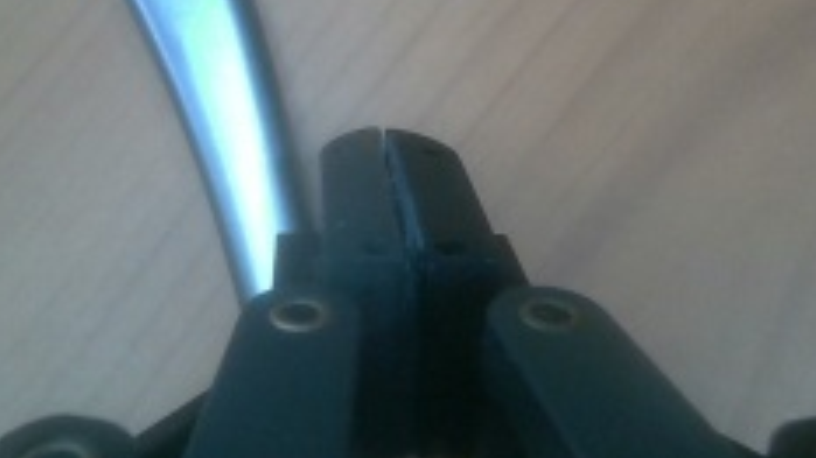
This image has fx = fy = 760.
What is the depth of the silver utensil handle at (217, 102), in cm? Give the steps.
Real size: about 1.5 cm
Edges: (182, 116), (274, 81)
Size in pixels = sqrt((274 - 182)^2 + (116 - 81)^2) = 98 px
Depth = focal length * real size / size in pixels = 760 * 1.5 / 98 = 11.6 cm
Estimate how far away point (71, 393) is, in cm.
10.8
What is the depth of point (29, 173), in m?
0.115
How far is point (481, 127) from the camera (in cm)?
11.7
